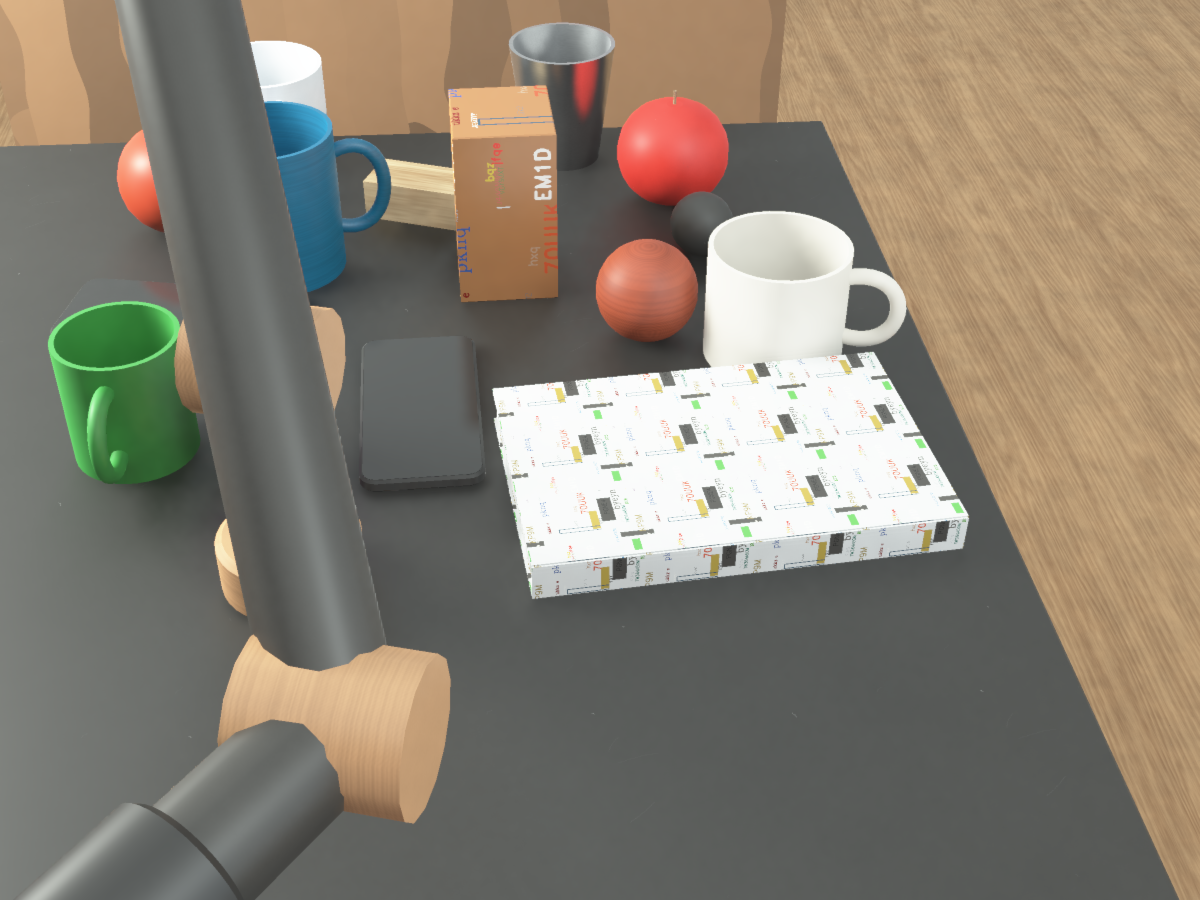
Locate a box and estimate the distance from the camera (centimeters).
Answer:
(505, 192), 101.4 centimeters

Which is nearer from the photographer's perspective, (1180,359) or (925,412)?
(925,412)

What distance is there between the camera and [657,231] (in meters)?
1.143

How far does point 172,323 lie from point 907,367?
1.505 ft

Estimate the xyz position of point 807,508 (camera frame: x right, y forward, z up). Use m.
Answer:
(0.114, 0.850, -0.032)

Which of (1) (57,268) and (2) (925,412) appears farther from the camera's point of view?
(1) (57,268)

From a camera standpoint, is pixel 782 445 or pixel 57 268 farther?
pixel 57 268

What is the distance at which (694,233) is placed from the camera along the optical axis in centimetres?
108.7

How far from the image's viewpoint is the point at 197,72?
0.548m

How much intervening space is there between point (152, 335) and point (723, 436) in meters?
0.343

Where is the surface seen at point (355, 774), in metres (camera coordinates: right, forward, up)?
(-0.080, 0.508, -0.106)

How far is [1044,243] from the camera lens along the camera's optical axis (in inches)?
93.64

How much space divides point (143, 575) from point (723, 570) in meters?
0.313

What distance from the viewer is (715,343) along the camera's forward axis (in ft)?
3.240

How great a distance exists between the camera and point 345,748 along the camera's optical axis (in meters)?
0.507

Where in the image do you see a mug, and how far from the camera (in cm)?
(785, 308), 94.5 cm

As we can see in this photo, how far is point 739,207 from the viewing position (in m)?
1.173

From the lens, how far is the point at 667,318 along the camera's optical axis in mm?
988

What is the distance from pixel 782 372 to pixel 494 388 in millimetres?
181
